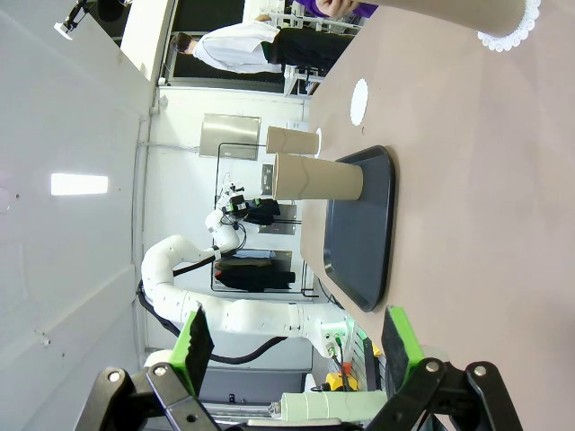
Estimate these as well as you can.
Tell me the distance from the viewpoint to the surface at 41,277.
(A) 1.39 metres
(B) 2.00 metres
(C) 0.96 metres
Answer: (B)
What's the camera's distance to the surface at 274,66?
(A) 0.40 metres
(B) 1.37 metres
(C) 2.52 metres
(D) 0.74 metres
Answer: (C)
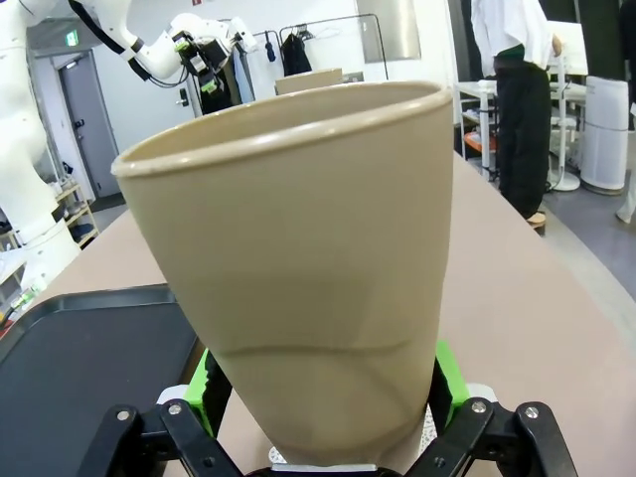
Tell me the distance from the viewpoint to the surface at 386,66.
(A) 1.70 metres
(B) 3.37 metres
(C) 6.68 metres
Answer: (B)
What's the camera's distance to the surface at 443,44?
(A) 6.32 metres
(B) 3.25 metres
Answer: (B)
